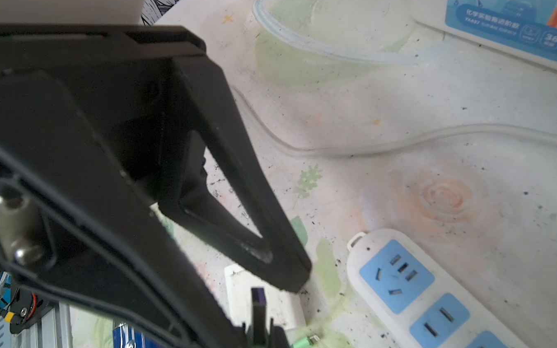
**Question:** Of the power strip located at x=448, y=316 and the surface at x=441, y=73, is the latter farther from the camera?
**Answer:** yep

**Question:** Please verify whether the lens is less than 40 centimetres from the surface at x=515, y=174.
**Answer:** yep

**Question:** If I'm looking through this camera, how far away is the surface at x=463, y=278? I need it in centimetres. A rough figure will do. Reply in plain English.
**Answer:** The distance from the camera to the surface at x=463, y=278 is 21 centimetres.

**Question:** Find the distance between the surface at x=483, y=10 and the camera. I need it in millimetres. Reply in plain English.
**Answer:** Relative to the camera, the surface at x=483, y=10 sits at a depth of 244 millimetres.

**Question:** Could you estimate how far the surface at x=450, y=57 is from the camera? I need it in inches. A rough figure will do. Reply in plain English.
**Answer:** Measured from the camera, the surface at x=450, y=57 is 11 inches away.

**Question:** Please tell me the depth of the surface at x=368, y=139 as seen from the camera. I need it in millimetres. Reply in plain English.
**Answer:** Along the camera's viewing axis, the surface at x=368, y=139 is 274 millimetres out.

